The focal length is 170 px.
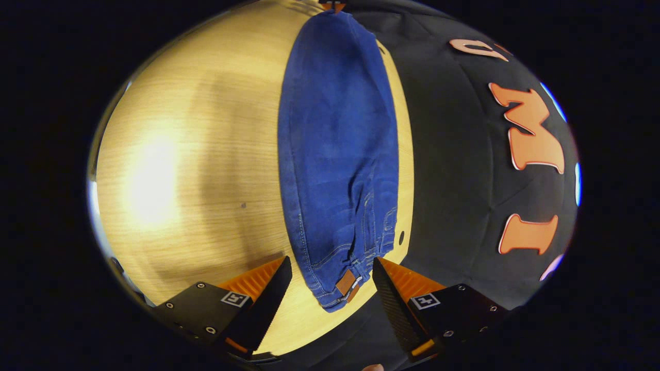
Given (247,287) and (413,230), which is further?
(413,230)

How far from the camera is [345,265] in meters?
0.225

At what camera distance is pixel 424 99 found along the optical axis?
43.8 cm

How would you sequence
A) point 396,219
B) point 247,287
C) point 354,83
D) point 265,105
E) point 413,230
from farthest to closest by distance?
point 413,230 > point 396,219 > point 354,83 > point 265,105 > point 247,287

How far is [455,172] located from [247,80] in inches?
21.94

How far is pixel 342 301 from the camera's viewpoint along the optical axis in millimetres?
207

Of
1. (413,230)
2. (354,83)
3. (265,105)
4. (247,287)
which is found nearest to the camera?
(247,287)

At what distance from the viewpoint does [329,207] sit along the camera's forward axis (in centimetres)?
19.4

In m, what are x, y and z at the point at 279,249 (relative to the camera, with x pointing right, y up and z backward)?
(-0.053, -0.070, -0.154)

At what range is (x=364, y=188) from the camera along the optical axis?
23.8cm

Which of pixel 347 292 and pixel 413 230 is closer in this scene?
pixel 347 292

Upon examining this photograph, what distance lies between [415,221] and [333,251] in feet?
1.477

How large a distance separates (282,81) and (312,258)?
229 millimetres

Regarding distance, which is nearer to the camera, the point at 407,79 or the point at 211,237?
the point at 211,237

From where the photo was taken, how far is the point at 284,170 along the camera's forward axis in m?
0.151

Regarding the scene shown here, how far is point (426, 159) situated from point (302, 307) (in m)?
0.562

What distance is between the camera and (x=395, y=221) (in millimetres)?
369

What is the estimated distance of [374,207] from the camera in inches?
10.74

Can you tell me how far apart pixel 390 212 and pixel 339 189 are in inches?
7.38

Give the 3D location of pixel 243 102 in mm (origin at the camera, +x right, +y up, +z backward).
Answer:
(-80, 91, -115)

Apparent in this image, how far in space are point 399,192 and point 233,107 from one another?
0.405 metres

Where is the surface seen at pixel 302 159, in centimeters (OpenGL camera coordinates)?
(-2.8, 3.5, -16.3)

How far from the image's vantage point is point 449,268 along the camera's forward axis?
15.79 inches
